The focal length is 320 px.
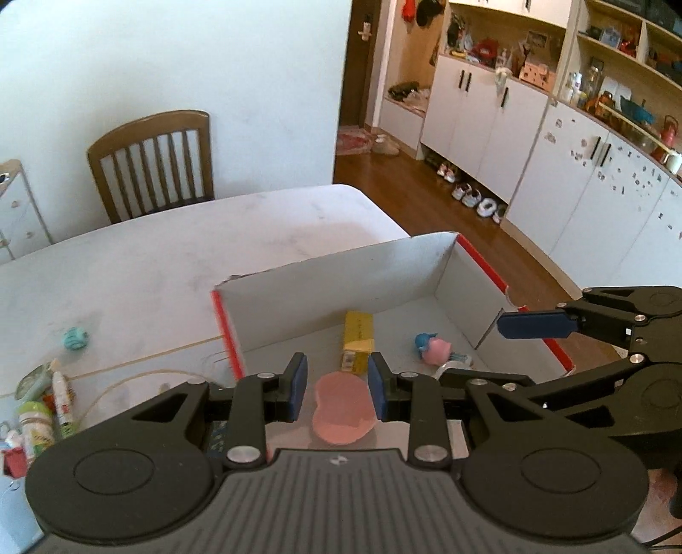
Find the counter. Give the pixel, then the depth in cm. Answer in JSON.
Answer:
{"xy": [178, 256], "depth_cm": 44.1}

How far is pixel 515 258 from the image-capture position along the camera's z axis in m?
1.761

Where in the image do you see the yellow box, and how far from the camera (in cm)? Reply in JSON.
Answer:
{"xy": [356, 345], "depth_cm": 30.9}

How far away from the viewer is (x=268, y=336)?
34.0 cm

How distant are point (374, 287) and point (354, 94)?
2.971m

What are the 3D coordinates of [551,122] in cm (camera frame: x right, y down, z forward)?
(122.6, -92.6, 134.7)

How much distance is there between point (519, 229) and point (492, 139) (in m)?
0.630

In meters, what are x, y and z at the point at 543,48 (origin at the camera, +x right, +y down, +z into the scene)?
(1.399, -1.602, 1.370)

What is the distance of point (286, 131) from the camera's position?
115.7 cm

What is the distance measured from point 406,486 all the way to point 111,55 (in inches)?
47.88

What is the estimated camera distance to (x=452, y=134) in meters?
2.090

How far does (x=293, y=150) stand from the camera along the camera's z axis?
1.236 metres

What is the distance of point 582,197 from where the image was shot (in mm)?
1338

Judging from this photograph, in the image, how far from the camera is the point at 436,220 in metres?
1.952

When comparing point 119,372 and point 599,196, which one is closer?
point 119,372

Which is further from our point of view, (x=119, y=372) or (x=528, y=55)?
(x=528, y=55)

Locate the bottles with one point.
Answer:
(39,422)

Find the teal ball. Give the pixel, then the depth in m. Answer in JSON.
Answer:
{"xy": [76, 339], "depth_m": 0.299}

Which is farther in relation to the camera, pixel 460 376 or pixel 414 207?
pixel 414 207

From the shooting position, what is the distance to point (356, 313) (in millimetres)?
359

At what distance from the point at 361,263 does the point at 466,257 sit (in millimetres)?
129
